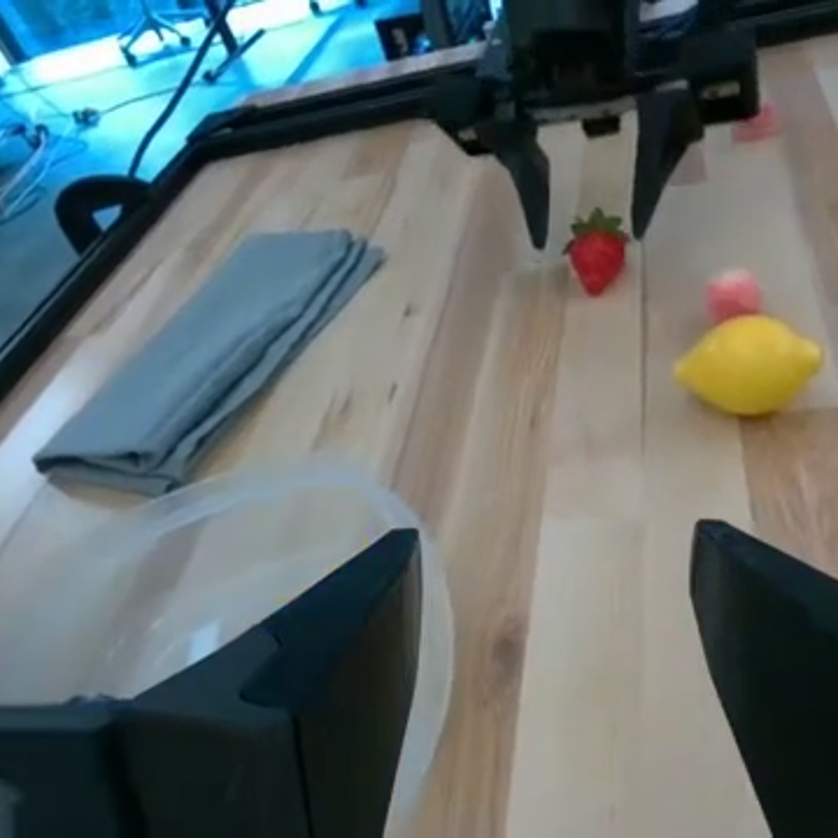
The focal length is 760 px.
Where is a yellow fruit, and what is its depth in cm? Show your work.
Pixel: (750, 361)
Edges: (712, 405), (786, 324)
Size in pixels = √((786 − 712)² + (405 − 324)²) = 110 px
Physical size ≈ 4.7 cm
Distance from the camera = focal length × physical size / size in pixels = 760 × 4.7 / 110 = 32.5 cm
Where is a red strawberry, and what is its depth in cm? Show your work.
Pixel: (597, 247)
Edges: (584, 219), (614, 280)
Size in pixels = √((614 − 584)² + (280 − 219)²) = 68 px
Physical size ≈ 3.9 cm
Distance from the camera = focal length × physical size / size in pixels = 760 × 3.9 / 68 = 43.6 cm
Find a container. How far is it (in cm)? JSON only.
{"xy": [152, 592], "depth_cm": 36.3}
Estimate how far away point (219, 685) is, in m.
0.062
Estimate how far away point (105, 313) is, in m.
0.593
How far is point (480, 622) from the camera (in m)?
0.305
